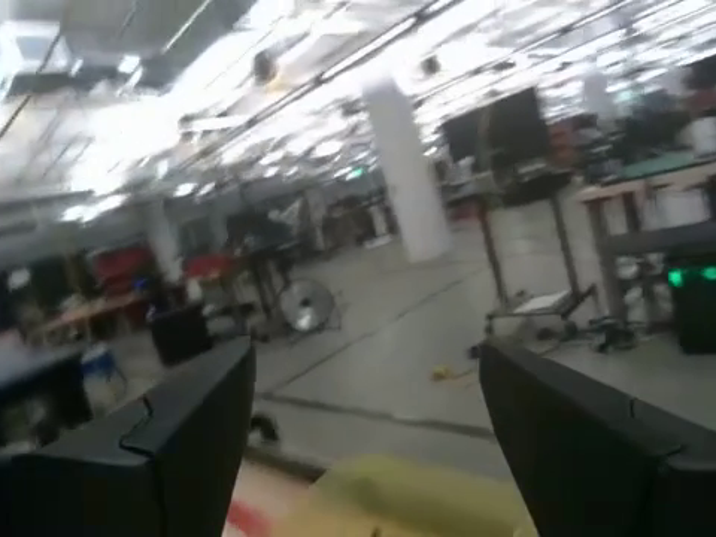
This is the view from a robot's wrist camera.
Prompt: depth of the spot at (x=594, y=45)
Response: about 322.9 centimetres

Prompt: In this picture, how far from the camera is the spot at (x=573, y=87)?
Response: about 313.5 centimetres

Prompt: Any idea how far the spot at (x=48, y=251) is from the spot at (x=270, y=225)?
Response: about 200.1 centimetres

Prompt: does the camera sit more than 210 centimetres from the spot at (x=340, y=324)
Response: yes

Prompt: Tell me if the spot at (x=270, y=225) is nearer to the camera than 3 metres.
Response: no

